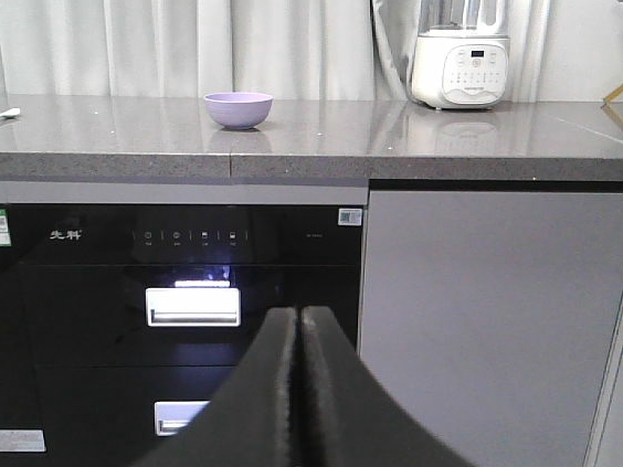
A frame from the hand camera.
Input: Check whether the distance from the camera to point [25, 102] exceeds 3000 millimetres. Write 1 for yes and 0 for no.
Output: 0
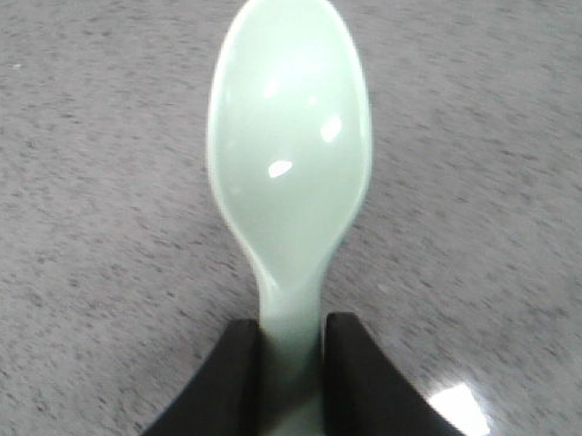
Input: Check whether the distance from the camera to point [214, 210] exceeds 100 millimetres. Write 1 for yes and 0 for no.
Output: 1
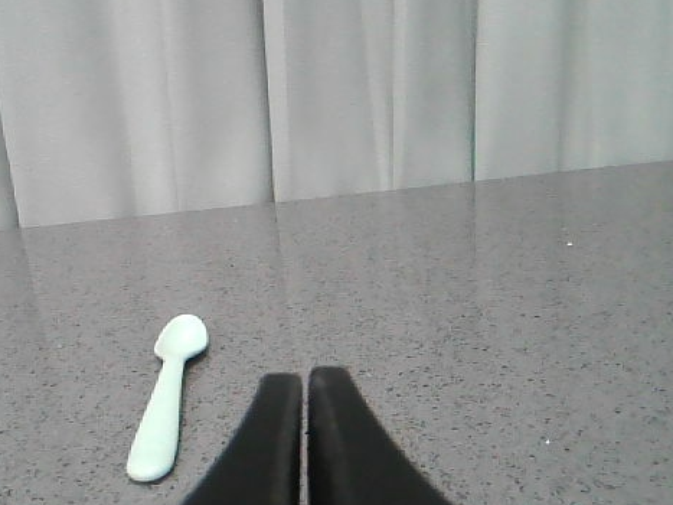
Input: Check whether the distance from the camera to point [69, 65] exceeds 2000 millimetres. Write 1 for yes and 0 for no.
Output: 0
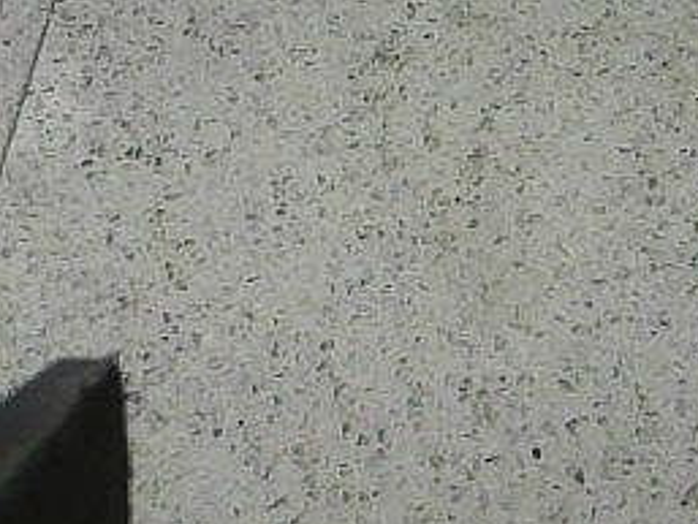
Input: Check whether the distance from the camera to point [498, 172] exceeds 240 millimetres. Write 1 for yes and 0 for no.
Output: 1
